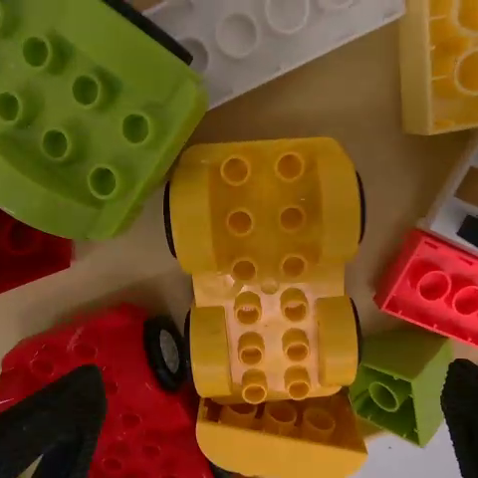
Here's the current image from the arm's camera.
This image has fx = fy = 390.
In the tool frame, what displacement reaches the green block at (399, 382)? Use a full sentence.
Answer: Move the gripper 48 millimetres to the right, 41 millimetres down and 39 millimetres forward.
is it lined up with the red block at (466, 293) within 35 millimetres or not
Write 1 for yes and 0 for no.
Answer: 0
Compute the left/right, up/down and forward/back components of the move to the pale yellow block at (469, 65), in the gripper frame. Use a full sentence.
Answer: Move 60 millimetres to the right, 70 millimetres up and 60 millimetres forward.
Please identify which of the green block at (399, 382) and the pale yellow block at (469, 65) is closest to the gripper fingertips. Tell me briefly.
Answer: The green block, it's closer.
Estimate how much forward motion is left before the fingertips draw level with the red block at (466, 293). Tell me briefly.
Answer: Around 57 millimetres to go.
